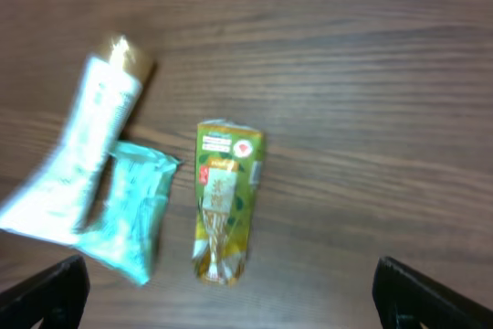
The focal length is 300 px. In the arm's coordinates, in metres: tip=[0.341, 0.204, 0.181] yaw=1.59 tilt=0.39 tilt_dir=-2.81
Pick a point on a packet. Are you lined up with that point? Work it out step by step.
Packet: pixel (230, 143)
Where the gripper would land: (254, 193)
Gap right in the image ≈ -0.019 m
Gap up in the image ≈ 0.043 m
Image right, in the arm's axes = (cos(yaw), sin(yaw)) = (cos(1.59), sin(1.59)) = (-0.019, 1.000)
Image up, in the arm's axes = (-sin(yaw), cos(yaw)) = (-1.000, -0.019)
Move = gap right × image right + gap up × image up = -0.019 × (-0.019, 1.000) + 0.043 × (-1.000, -0.019) = (-0.043, -0.020) m
New position = tip + move = (0.341, 0.204) + (-0.043, -0.020) = (0.298, 0.184) m
Length of the move = √((-0.043)² + (-0.020)²) = 0.047 m
Lined up (within 0.02 m)? 0.047 ≥ 0.02, so no
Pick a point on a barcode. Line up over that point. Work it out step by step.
Barcode: pixel (255, 175)
Where the gripper would land: (254, 193)
Gap right in the image ≈ 0.000 m
Gap up in the image ≈ 0.017 m
Image right, in the arm's axes = (cos(yaw), sin(yaw)) = (cos(1.59), sin(1.59)) = (-0.019, 1.000)
Image up, in the arm's axes = (-sin(yaw), cos(yaw)) = (-1.000, -0.019)
Move = gap right × image right + gap up × image up = 0.000 × (-0.019, 1.000) + 0.017 × (-1.000, -0.019) = (-0.017, 0.000) m
New position = tip + move = (0.341, 0.204) + (-0.017, 0.000) = (0.324, 0.204) m
Length of the move = √((-0.017)² + 0.000²) = 0.017 m
Lined up before the move (within 0.02 m)? 0.017 < 0.02, so yes
